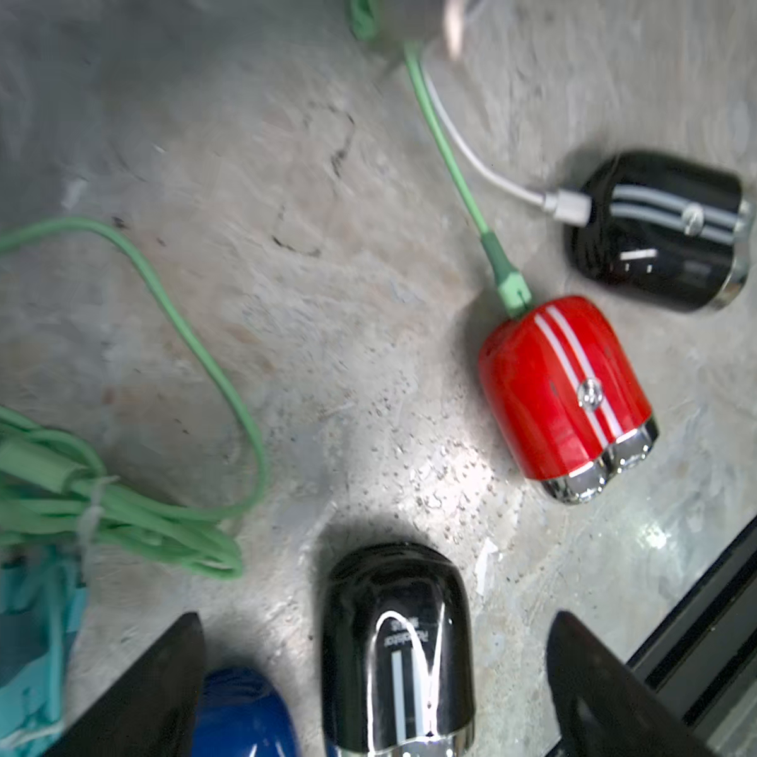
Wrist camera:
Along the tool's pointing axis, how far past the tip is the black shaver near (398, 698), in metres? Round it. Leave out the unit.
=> 0.02
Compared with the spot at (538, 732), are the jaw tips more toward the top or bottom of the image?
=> top
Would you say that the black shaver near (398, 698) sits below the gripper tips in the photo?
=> yes
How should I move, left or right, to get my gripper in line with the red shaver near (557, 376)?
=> right
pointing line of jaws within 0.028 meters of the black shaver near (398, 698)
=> no
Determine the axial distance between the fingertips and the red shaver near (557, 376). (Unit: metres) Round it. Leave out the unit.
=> 0.08
